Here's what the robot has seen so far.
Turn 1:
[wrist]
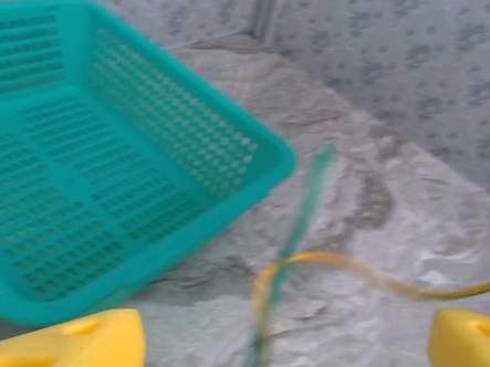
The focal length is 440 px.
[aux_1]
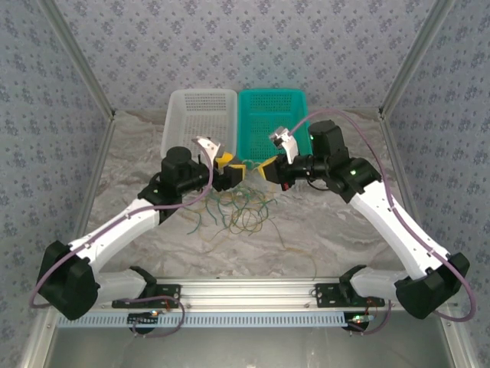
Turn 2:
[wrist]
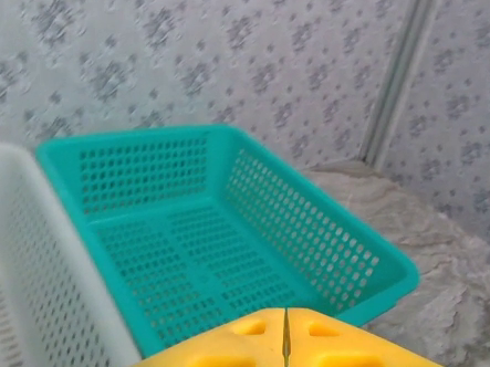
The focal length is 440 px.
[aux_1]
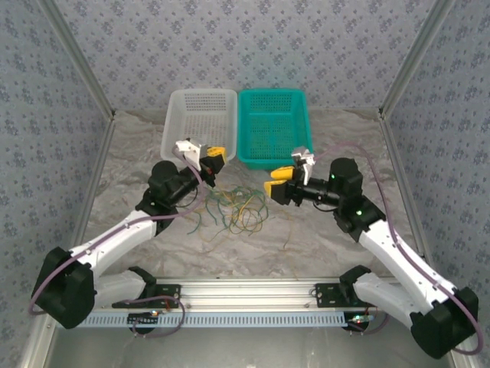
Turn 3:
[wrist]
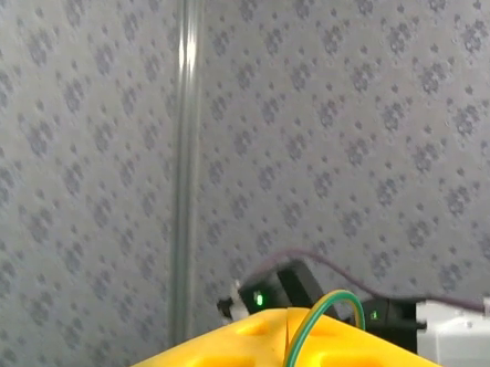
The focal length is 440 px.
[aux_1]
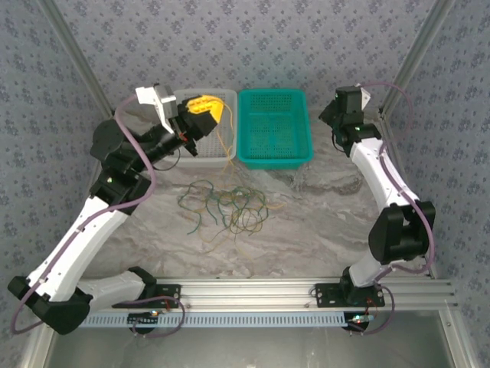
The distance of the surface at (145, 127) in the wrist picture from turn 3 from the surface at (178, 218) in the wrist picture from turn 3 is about 0.21 meters.
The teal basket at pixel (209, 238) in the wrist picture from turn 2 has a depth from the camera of 0.55 meters.
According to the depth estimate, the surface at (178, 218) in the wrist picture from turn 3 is 0.93 meters from the camera.
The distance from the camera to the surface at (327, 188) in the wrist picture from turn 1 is 0.54 meters.
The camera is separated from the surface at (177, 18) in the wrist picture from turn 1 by 0.69 meters.
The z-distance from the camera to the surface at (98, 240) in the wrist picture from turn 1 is 0.41 meters.
